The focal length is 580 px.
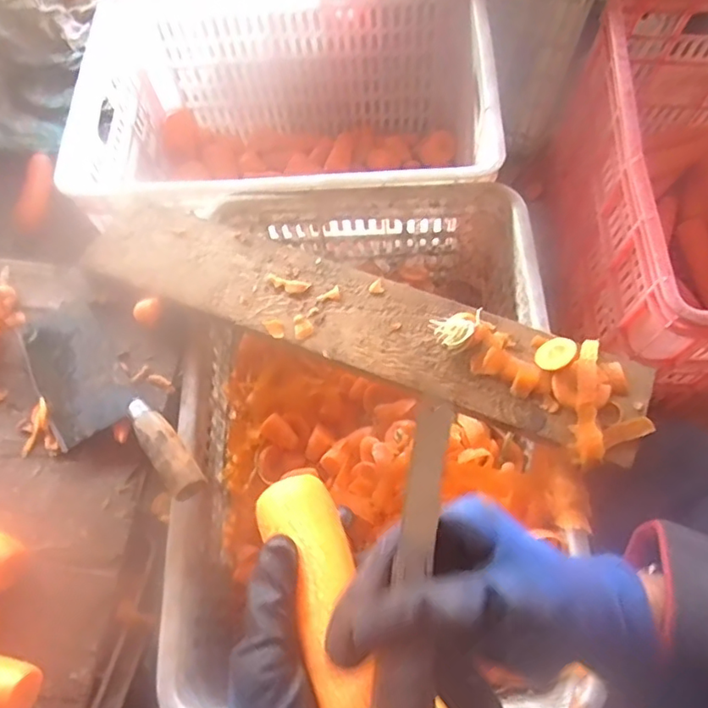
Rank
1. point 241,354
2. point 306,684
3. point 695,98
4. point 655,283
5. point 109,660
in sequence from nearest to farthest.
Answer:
point 306,684, point 109,660, point 655,283, point 241,354, point 695,98

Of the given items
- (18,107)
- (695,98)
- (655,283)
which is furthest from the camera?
(18,107)

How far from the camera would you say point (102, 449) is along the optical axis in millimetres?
523

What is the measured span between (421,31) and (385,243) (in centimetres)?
34.9

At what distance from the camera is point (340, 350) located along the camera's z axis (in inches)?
21.42

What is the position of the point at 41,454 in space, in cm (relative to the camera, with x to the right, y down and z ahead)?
(-28.2, 9.1, 52.4)

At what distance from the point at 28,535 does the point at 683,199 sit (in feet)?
3.244

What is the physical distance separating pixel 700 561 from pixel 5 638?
49.1cm

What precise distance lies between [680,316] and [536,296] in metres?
0.136

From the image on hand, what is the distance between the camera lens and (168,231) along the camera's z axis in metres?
0.607

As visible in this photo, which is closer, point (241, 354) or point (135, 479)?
point (135, 479)

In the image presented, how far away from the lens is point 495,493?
541 mm

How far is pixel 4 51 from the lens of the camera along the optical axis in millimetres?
1063

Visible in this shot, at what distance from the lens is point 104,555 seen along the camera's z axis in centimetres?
48.9

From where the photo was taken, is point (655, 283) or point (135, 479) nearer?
point (135, 479)

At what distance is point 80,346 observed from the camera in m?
0.567

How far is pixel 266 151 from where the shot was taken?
3.198 ft

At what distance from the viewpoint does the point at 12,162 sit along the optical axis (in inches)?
39.76

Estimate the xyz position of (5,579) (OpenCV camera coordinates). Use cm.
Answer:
(-28.0, 18.1, 46.3)

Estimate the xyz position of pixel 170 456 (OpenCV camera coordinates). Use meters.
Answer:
(-0.156, 0.087, 0.492)

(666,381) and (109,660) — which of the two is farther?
(666,381)

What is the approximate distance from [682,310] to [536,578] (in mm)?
402

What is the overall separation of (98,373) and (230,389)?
16.3 centimetres
